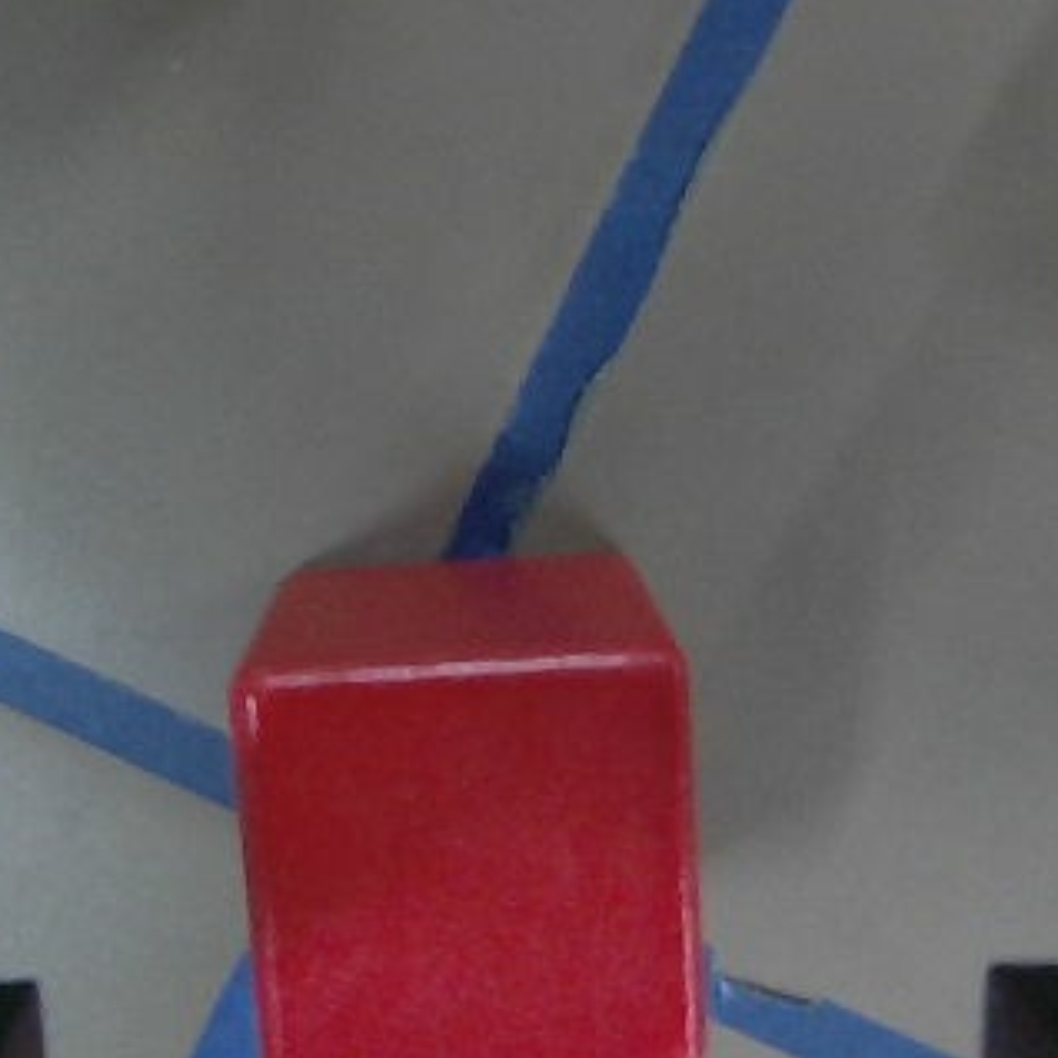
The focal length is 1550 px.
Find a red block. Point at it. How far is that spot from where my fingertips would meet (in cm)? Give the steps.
Where the fingertips would meet: pixel (503, 1006), depth ≈ 16.0 cm
Red block: pixel (460, 733), depth ≈ 16.4 cm
Forward = object depth - fingertip depth = 16.4 - 16.0 = 0.4 cm
Right of the fingertips ≈ -0.4 cm
Down from the fingertips ≈ -2.7 cm
Distance = sqrt(forward^2 + right^2 + down^2) = sqrt(0.4^2 + (-0.4)^2 + (-2.7)^2) = 2.8 cm
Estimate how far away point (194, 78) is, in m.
0.205
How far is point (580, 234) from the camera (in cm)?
20.5
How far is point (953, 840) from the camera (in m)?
0.214
